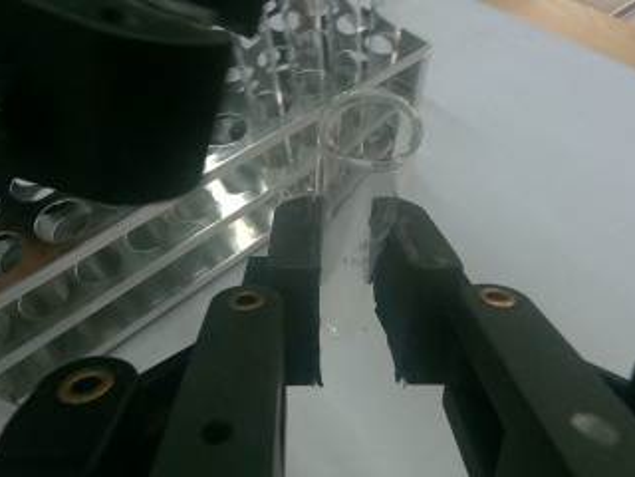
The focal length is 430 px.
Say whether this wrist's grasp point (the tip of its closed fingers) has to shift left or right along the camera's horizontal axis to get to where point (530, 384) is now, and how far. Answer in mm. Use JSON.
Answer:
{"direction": "right", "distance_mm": 18}

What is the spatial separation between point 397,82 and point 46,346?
0.211 metres

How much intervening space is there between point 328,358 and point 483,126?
7.28 inches

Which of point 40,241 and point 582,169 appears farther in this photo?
point 582,169

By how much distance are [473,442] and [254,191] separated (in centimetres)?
15.1

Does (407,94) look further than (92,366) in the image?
Yes

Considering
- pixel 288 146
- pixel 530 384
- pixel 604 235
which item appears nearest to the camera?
pixel 530 384

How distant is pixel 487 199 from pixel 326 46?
123 mm

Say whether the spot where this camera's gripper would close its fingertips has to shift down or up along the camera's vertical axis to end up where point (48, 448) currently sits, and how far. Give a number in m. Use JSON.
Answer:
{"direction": "down", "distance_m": 0.016}

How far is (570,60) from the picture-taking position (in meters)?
0.320

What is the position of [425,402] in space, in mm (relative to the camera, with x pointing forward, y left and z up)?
(185, -46, -70)

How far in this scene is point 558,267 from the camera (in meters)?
0.220

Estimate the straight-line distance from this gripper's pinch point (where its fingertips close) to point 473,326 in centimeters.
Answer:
4.8

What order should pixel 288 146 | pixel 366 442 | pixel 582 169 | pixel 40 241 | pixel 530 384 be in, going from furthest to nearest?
pixel 582 169 → pixel 288 146 → pixel 366 442 → pixel 40 241 → pixel 530 384

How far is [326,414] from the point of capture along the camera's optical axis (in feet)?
0.600

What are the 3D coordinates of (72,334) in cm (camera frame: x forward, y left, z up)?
(18.6, 10.7, -4.2)

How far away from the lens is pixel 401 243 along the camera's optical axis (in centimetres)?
8.1

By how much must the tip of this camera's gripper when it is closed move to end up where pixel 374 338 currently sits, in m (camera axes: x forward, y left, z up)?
(0.089, -0.018, -0.040)

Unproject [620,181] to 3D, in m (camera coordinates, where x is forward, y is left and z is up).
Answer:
(0.252, -0.177, 0.033)

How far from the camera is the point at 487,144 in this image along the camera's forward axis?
27.2 cm

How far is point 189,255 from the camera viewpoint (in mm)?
208

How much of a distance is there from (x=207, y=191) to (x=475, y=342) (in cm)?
15.5

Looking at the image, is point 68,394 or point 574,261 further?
point 574,261

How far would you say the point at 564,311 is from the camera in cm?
20.7

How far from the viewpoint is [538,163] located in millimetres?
261

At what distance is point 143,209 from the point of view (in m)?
0.155

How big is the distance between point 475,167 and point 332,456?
18.0 centimetres
